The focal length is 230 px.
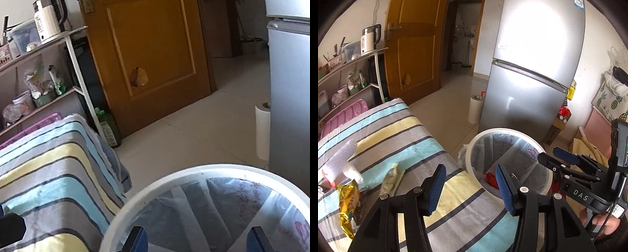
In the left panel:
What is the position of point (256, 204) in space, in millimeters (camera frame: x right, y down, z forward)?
(131, 100, 271)

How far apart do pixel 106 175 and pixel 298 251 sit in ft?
1.306

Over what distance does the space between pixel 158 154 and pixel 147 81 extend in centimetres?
49.6

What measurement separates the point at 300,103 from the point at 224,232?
1.405 feet

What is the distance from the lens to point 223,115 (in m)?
1.415

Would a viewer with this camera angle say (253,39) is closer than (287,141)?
No

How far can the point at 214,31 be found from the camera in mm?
2706

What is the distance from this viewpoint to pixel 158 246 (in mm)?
288

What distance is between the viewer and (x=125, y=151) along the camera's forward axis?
132.4 centimetres

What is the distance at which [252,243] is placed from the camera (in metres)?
0.093

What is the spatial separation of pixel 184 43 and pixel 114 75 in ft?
1.693

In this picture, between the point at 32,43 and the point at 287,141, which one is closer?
the point at 287,141

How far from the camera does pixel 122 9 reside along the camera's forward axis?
122.0cm

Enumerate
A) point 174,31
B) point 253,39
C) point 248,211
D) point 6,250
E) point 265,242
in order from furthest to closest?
point 253,39
point 174,31
point 248,211
point 6,250
point 265,242

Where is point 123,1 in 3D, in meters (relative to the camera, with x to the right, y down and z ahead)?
(-0.208, -0.728, 1.202)

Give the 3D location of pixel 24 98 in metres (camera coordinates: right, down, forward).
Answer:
(-0.788, -0.204, 1.246)

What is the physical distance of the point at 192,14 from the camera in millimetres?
1449

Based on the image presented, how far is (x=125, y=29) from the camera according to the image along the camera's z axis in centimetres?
127.2

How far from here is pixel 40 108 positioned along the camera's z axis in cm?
128.8

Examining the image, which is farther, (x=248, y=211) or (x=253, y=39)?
(x=253, y=39)

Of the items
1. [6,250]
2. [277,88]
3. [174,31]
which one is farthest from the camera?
[174,31]

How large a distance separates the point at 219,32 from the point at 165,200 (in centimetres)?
282.5

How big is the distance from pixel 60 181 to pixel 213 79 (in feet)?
5.382
